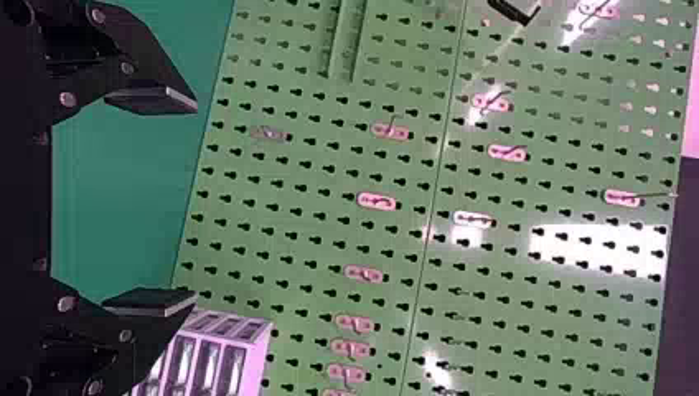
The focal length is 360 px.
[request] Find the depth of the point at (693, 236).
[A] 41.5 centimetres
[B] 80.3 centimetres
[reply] [B]
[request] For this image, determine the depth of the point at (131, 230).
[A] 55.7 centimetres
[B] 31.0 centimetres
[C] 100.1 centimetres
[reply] [A]
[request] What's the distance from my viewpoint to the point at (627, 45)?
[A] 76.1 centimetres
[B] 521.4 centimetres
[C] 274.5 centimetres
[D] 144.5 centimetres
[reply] [A]
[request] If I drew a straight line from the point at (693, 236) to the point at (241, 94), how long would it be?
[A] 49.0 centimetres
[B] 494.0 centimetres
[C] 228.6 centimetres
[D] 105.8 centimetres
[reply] [D]
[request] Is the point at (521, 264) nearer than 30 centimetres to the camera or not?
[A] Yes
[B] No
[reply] [B]
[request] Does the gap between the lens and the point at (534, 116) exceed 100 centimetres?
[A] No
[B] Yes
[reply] [A]
